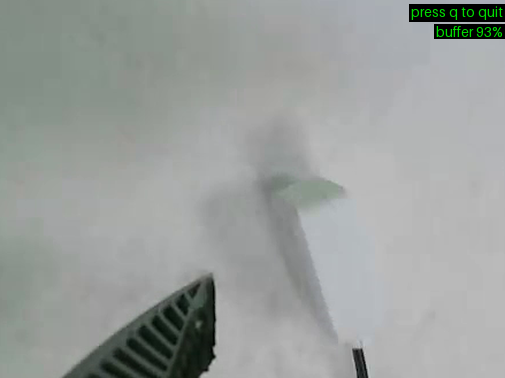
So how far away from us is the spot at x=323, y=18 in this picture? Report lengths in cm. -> roughly 16.1 cm
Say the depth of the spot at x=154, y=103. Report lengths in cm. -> roughly 15.9 cm
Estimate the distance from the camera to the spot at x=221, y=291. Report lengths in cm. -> roughly 16.9 cm
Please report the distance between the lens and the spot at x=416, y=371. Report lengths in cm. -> roughly 17.8 cm
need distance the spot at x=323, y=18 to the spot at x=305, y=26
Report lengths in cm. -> roughly 0.6 cm
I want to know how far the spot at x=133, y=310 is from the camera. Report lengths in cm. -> roughly 16.6 cm
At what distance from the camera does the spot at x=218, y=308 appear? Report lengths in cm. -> roughly 17.0 cm
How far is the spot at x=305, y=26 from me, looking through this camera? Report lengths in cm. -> roughly 16.1 cm
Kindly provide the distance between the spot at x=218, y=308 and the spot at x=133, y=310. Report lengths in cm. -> roughly 2.8 cm
